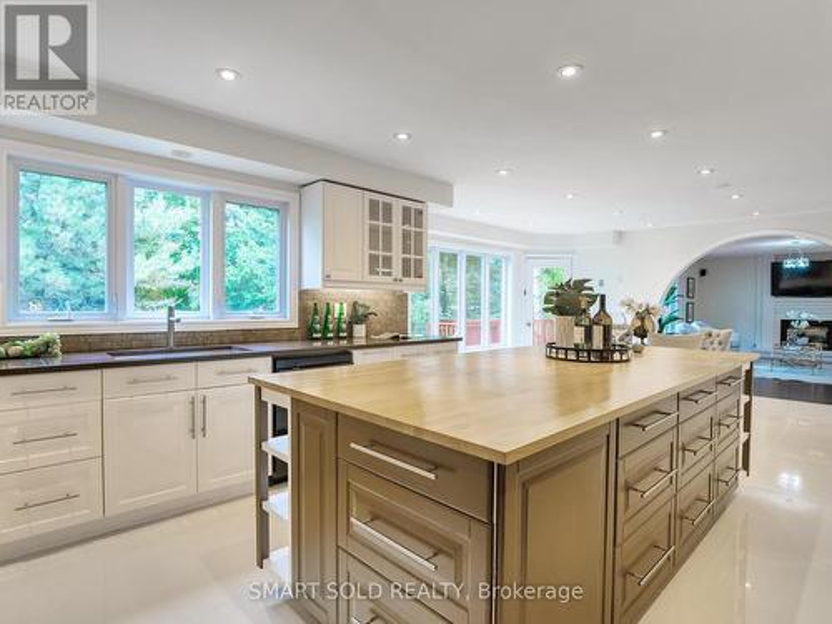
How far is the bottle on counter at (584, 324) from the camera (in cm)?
267.4
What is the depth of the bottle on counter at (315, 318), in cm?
409.0
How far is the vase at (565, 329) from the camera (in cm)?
272.7
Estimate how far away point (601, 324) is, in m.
2.604
